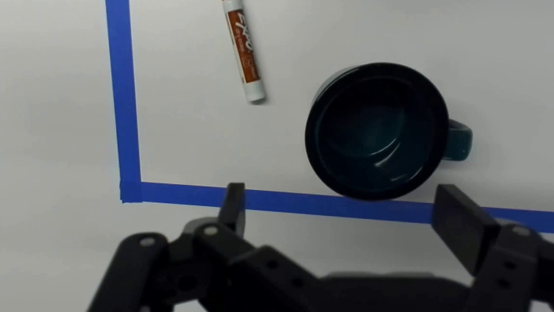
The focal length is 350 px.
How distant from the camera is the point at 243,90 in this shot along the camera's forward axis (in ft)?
1.139

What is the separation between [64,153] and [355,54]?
12.83 inches

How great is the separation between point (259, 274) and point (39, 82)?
38.4 centimetres

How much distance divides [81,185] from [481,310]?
1.373ft

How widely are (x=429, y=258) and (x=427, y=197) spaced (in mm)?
73

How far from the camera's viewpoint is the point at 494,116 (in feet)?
1.090

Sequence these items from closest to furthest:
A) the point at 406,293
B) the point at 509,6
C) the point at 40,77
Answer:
the point at 406,293, the point at 509,6, the point at 40,77

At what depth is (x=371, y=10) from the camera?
31.4cm

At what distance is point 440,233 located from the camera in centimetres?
15.5

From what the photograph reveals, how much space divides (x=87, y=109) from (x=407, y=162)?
0.321m

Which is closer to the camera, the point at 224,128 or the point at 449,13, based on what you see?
the point at 449,13

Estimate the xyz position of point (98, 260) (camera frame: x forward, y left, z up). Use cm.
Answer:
(42.8, 21.9, -12.8)

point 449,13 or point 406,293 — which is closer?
point 406,293

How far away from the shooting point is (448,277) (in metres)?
0.389

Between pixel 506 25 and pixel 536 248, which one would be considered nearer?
pixel 536 248

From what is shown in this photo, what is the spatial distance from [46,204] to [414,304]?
0.445 metres

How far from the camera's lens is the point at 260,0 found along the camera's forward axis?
1.051ft

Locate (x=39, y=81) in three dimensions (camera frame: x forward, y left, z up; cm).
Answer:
(36.4, 24.8, 7.8)

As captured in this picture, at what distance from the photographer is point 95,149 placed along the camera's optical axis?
0.382 metres

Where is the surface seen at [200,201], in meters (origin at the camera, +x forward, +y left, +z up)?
(0.390, 0.085, -0.050)

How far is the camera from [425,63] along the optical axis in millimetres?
323

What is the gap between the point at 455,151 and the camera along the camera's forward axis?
0.273 metres

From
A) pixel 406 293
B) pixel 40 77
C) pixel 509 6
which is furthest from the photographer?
pixel 40 77
